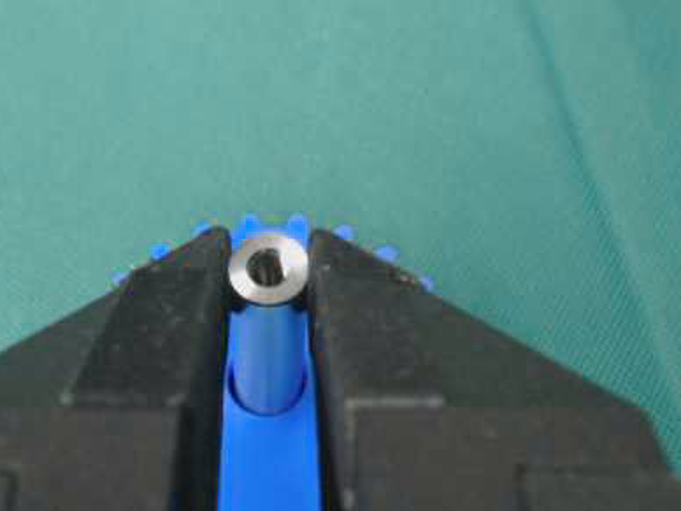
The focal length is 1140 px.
[request] I wonder if the spot at <151, 497> is further away from the camera than the spot at <425, 206>. True or false?
[reply] False
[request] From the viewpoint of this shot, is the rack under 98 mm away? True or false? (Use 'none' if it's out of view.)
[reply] none
[request] silver shaft visible? True or false?
[reply] True
[request] Camera distance of the spot at <37, 427>? Answer in a sentence.
[reply] The range from the camera to the spot at <37, 427> is 91 mm.
[request] Point to a gear, then give the depth in millimetres. (Use 'none' if it's out of view.)
[reply] <271, 494>, 187 mm
